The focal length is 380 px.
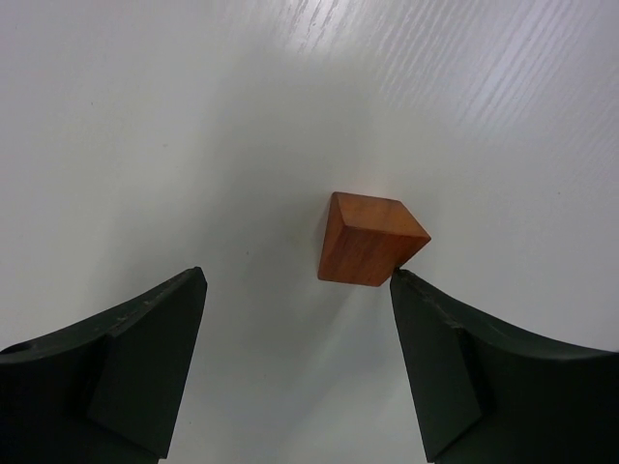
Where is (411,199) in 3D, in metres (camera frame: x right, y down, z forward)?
(0.041, -0.014, 0.159)

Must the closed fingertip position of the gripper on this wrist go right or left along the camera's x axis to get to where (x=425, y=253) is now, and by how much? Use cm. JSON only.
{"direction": "right", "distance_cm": 5.6}

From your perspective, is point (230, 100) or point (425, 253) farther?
point (425, 253)

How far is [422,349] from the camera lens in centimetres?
11.1

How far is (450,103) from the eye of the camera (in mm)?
145

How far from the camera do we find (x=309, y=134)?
0.148m

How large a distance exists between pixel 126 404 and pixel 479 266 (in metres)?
0.148

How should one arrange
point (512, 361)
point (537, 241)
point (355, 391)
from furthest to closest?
1. point (355, 391)
2. point (537, 241)
3. point (512, 361)

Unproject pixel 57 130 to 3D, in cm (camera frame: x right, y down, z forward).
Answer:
(-9.9, -3.9, 14.5)

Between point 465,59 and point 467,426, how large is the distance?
0.405 ft

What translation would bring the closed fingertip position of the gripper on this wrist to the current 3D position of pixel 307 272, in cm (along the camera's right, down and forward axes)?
(0.4, -0.1, 2.1)

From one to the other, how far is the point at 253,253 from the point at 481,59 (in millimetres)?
118

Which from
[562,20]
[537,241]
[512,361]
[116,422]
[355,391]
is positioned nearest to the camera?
[512,361]

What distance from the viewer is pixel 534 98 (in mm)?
145

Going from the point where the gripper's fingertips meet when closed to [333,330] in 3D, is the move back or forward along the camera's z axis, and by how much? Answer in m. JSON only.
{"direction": "forward", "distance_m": 0.033}

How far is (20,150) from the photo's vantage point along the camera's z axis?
147 mm

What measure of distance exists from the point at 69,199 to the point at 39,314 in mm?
62

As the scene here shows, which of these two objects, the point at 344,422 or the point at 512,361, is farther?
the point at 344,422

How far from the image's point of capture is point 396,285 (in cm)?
14.4

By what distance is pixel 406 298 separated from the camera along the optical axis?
12.9cm

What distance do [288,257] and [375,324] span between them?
0.054m

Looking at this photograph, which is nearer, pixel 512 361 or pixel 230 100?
pixel 512 361

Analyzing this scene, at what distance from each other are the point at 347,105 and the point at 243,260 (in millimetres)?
78

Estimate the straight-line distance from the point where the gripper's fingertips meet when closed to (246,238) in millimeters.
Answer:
31

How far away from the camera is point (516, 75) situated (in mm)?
142

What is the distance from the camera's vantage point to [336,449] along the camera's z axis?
0.212 metres

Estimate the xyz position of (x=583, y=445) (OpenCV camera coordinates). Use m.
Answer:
(0.036, 0.029, 0.050)
